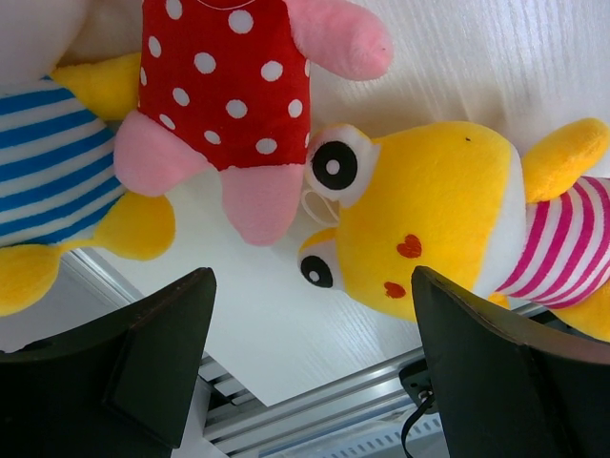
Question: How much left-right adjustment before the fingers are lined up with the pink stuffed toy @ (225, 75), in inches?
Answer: From here, 1.3 inches left.

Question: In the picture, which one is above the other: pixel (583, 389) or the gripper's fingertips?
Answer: The gripper's fingertips appear above pixel (583, 389) in the picture.

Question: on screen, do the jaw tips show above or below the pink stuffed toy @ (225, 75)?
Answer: In the picture, the jaw tips are below the pink stuffed toy @ (225, 75).

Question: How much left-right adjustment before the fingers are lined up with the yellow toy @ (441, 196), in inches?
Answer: From here, 2.2 inches right.

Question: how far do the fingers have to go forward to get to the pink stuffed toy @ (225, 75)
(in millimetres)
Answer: About 50 millimetres, forward only.

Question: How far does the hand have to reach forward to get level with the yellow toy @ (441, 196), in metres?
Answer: 0.035 metres more.

